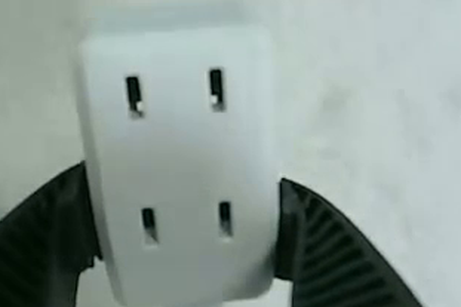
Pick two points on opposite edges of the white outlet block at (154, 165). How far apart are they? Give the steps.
Actual size: about 3.3 cm
Edge pixels: (87, 171), (276, 157)
Apparent size = sqrt((276 - 87)^2 + (171 - 157)^2) = 190 px
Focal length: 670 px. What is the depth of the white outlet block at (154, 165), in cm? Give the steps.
Distance from the camera = focal length * actual size / apparent size = 670 * 3.3 / 190 = 11.6 cm
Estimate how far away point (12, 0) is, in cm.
22.0
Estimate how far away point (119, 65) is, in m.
0.108
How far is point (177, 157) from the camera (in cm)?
11.4
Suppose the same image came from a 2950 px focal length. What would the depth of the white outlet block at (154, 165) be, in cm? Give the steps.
Distance from the camera = focal length * actual size / apparent size = 2950 * 3.3 / 190 = 51.2 cm
